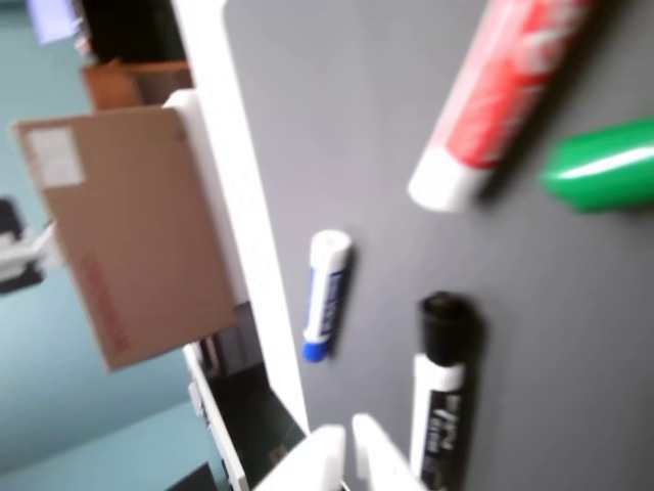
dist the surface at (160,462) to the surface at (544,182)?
114.8 inches

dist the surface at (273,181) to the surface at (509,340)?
7.7 inches

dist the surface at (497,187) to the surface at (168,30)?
105.1 inches

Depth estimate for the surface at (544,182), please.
3.7 inches

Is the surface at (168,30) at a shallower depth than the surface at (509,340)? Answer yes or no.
no

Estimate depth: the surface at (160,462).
92.9 inches

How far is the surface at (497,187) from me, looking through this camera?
4.2 inches

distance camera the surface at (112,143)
22.1 inches

